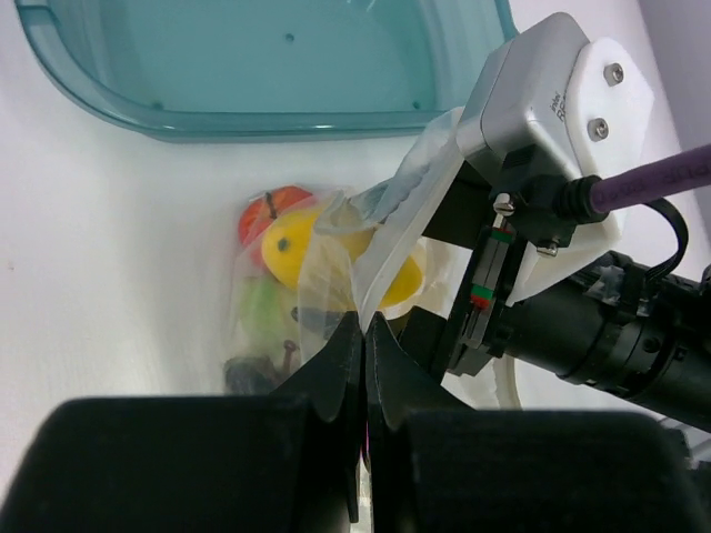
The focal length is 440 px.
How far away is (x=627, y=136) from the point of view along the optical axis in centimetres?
11.3

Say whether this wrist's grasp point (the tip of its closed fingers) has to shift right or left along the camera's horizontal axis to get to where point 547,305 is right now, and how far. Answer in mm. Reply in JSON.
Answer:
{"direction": "right", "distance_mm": 69}

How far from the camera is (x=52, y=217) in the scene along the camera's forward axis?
29.7 cm

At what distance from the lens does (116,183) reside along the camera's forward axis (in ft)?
1.04

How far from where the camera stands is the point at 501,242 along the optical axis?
152 mm

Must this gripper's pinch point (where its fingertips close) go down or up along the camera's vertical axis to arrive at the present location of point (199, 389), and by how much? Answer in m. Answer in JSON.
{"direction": "down", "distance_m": 0.070}

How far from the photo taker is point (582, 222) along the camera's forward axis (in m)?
0.10

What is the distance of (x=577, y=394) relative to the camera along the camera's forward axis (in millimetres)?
445

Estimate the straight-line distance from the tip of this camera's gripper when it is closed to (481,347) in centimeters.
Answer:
4.3

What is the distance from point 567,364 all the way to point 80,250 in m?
0.31

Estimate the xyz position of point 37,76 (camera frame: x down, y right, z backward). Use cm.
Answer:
(-13.7, -23.3, -30.8)

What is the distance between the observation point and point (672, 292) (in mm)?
161

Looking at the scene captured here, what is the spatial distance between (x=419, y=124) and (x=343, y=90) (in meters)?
0.11

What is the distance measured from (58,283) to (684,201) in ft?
2.29

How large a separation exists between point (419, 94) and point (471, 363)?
32.8 centimetres

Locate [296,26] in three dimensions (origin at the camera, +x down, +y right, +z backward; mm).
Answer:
(-220, -60, -393)

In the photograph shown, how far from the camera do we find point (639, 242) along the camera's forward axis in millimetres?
519

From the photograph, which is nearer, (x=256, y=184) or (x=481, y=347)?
(x=481, y=347)

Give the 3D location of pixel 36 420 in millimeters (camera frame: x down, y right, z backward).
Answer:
(98, -209, -275)

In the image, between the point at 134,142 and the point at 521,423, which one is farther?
the point at 134,142

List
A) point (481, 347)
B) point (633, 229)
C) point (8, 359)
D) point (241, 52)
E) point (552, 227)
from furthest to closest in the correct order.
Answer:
point (633, 229) > point (241, 52) > point (8, 359) > point (481, 347) > point (552, 227)

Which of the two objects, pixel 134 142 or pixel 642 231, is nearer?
pixel 134 142

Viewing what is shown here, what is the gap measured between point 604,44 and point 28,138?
0.35m

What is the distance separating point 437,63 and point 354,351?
41.5 cm

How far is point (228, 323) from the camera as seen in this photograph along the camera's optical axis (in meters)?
0.33

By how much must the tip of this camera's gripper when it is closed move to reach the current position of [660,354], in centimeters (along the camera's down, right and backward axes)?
(1.3, 10.9, -0.9)

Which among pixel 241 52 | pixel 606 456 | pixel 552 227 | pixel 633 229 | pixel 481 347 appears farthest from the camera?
pixel 633 229
